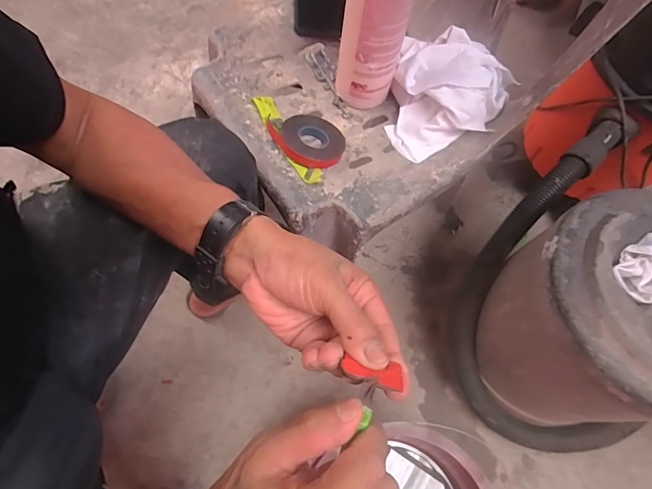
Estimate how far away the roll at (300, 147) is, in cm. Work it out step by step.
Endpoints: (266, 121), (342, 155)
Physical size ≈ 10.7 cm
Size in pixels = √((342 − 266)² + (155 − 121)²) = 83 px
Focal length ≈ 400 px
Distance from the camera = focal length × physical size ÷ size in pixels = 400 × 10.7 ÷ 83 = 51.6 cm
